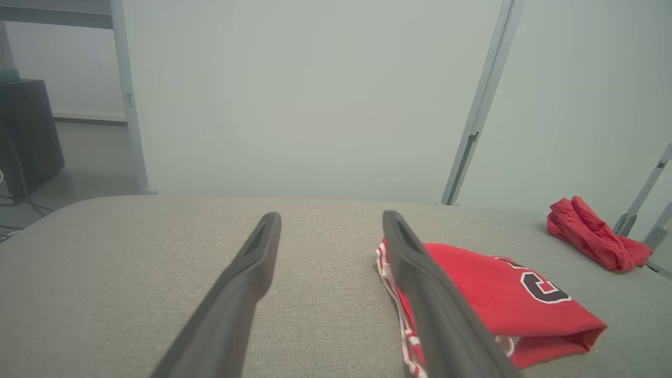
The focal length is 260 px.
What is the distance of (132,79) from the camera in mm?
616

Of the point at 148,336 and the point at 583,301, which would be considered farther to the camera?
the point at 583,301

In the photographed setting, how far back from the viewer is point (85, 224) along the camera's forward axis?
1.143ft

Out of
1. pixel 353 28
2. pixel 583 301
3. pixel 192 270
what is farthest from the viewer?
pixel 353 28

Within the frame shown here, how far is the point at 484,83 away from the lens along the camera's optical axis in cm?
76.3

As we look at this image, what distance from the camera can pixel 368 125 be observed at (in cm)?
76.3

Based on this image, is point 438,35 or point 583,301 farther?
point 438,35

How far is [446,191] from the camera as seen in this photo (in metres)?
0.911

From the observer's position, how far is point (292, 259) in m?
0.326

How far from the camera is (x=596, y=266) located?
0.411m

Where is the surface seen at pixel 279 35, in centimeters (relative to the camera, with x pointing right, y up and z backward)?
(-13.8, 41.1, -62.7)

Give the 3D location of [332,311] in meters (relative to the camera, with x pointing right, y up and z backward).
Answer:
(-0.003, -0.113, -0.262)

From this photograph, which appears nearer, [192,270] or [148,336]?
[148,336]

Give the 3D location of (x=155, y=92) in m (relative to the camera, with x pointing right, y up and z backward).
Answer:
(-0.455, 0.277, -0.636)

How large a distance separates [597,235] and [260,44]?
809mm

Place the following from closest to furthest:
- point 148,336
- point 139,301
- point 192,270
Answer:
point 148,336, point 139,301, point 192,270

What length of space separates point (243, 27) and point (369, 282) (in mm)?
651

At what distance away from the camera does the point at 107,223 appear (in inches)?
13.92

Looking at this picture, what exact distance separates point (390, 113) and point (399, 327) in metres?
0.642

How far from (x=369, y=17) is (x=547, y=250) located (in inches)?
25.74

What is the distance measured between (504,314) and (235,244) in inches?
12.31

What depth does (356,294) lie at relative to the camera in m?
0.285

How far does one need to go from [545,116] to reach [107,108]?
2924 mm
